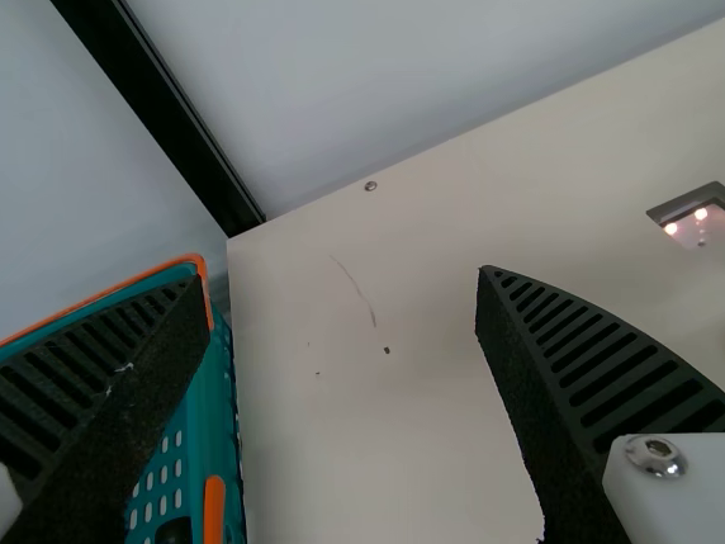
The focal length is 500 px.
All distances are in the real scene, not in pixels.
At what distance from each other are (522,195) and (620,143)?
0.103m

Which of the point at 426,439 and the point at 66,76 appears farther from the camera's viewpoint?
the point at 66,76

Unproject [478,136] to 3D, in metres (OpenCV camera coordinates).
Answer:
(0.121, -0.141, 0.510)

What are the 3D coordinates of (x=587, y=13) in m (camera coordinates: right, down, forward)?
(0.239, -0.275, 0.514)

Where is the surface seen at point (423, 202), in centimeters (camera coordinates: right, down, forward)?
(5.9, -6.7, 47.3)

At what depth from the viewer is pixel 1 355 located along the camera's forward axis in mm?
459

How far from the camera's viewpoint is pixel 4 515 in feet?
0.217

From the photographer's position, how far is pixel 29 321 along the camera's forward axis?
1.982 feet

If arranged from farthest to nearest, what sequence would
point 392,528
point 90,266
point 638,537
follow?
point 90,266, point 392,528, point 638,537

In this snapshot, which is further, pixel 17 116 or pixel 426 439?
pixel 17 116

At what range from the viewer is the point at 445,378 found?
35.2cm

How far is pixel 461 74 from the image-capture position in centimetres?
52.8

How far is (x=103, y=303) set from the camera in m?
0.465

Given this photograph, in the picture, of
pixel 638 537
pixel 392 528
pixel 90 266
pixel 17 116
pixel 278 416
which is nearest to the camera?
pixel 638 537

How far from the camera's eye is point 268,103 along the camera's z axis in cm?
50.2

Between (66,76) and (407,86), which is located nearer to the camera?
(66,76)

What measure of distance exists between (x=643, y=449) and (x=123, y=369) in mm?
88

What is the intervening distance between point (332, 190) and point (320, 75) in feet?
0.435

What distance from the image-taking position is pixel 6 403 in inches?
3.29

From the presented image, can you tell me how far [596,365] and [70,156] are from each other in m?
0.532

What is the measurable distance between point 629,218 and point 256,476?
34.6 cm

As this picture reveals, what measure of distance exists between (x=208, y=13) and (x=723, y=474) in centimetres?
49.3

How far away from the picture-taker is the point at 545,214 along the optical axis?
416mm
